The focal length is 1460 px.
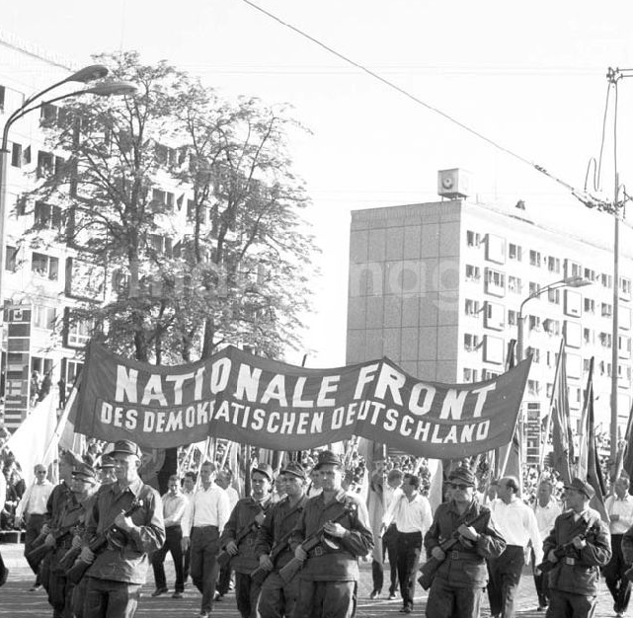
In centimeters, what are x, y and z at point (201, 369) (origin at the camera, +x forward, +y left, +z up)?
(1792, 141, -75)

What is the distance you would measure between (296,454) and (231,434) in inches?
470

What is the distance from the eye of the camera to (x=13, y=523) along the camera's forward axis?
27.2 meters

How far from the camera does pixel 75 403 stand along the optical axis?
21466 mm

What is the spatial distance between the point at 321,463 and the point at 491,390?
20.7 feet

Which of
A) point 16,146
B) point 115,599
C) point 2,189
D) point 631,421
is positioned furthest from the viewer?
point 16,146

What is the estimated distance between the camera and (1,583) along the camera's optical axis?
65.3 ft

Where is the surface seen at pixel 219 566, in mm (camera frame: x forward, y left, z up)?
(18165, 1208, -3209)

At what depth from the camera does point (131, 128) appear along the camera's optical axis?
46.6 metres

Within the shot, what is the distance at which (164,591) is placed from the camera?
20.0m

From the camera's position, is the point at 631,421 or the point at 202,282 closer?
the point at 631,421

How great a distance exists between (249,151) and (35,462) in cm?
2685

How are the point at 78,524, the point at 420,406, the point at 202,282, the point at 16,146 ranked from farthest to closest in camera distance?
the point at 16,146 → the point at 202,282 → the point at 420,406 → the point at 78,524

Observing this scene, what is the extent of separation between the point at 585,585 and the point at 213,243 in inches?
1409

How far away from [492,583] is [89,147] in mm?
33173

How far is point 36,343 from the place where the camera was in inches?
2329

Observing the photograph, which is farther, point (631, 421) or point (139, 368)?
point (631, 421)

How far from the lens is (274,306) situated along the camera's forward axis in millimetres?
45140

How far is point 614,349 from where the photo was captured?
45350 millimetres

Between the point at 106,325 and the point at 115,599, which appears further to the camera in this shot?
the point at 106,325

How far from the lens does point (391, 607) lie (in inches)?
747

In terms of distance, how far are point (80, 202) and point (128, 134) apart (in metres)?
2.71

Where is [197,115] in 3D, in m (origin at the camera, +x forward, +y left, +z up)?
(46.62, 3.84, 6.20)
